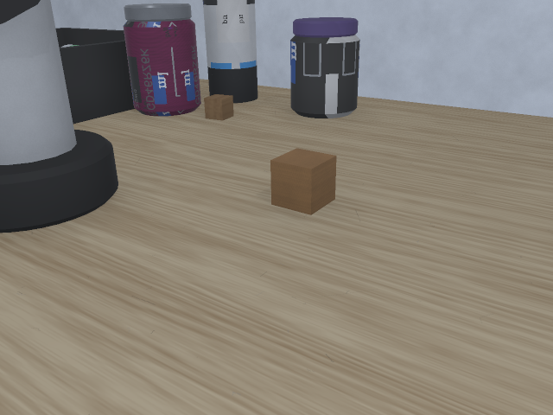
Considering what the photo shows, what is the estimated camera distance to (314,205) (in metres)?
0.310

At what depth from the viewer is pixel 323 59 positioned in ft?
1.636

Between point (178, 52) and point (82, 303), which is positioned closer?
point (82, 303)

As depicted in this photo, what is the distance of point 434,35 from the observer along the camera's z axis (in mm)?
689

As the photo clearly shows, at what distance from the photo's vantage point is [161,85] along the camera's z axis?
53.2cm

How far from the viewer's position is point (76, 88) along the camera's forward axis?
0.521 meters

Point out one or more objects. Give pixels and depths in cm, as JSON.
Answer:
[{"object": "block", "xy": [303, 181], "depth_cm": 30.3}]

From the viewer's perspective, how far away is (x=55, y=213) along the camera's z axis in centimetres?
29.6

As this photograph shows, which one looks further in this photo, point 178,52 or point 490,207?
point 178,52

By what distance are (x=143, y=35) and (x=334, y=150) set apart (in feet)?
0.783

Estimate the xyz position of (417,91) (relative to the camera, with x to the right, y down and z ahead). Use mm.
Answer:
(203, -167, 728)

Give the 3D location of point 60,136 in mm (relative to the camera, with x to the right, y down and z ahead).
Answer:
(-133, -44, 312)

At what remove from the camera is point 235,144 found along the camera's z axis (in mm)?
448

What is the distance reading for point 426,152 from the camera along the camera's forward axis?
41.8 centimetres

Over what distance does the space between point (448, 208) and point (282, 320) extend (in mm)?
152

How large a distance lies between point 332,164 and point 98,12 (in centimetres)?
92.3

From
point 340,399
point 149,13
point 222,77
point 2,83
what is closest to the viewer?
point 340,399

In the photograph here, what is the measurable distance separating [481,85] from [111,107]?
47.4cm
